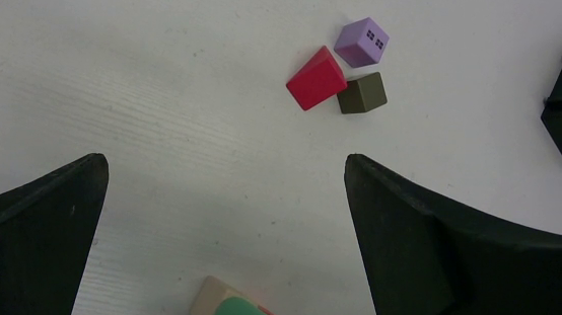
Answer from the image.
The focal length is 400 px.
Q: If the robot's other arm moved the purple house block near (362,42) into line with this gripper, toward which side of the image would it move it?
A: left
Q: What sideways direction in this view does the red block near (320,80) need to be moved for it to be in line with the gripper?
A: left
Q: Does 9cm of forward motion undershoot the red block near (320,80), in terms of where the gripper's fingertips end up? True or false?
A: true
